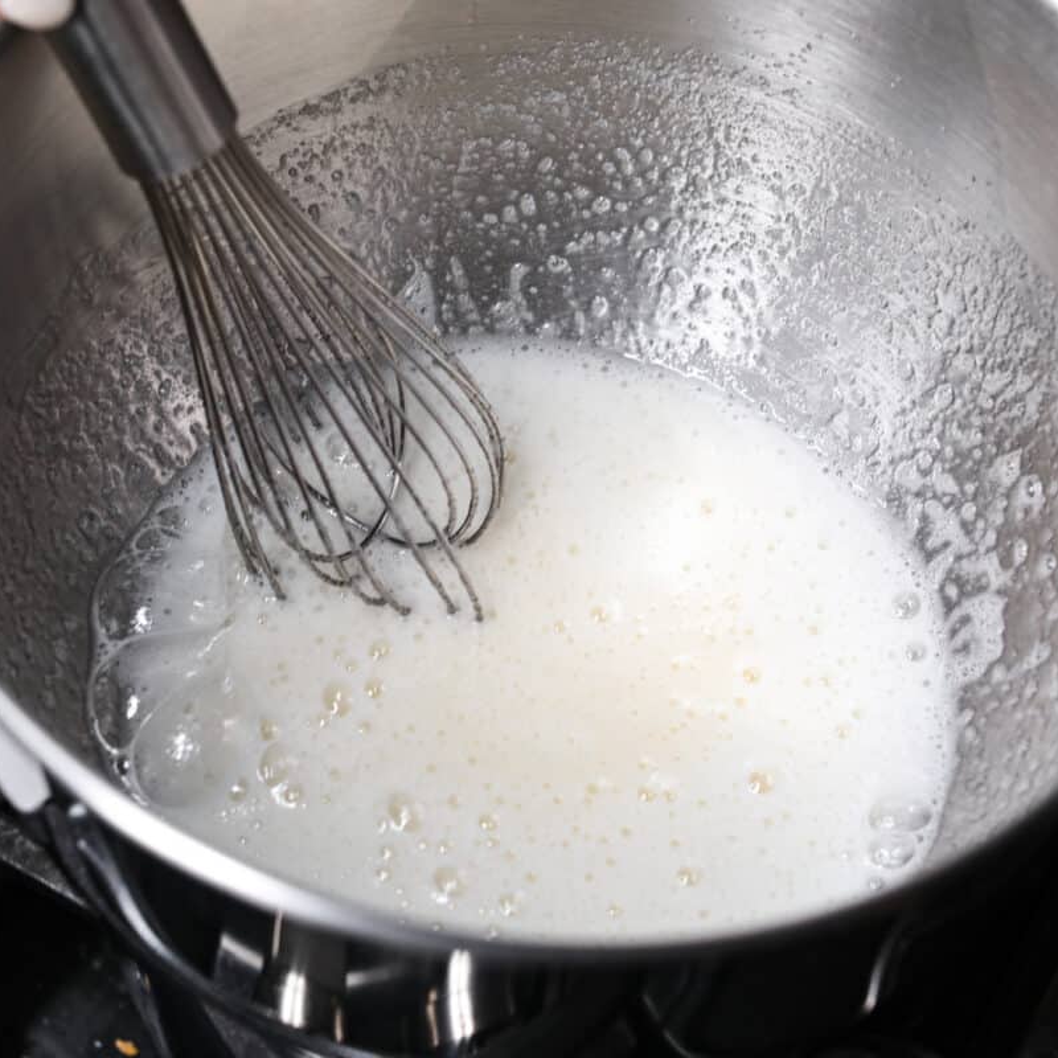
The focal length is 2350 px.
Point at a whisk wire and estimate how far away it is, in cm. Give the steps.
Pixel: (323, 390)
Endpoints: (189, 172), (475, 614)
Span in pixels = sqrt((475 - 189)**2 + (614 - 172)**2) = 526 px
True span ~ 11.5 cm
Distance from the camera = focal length * true span / span in pixels = 2350 * 11.5 / 526 = 51.4 cm
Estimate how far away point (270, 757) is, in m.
0.494
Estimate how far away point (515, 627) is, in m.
0.520
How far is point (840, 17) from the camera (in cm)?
49.0
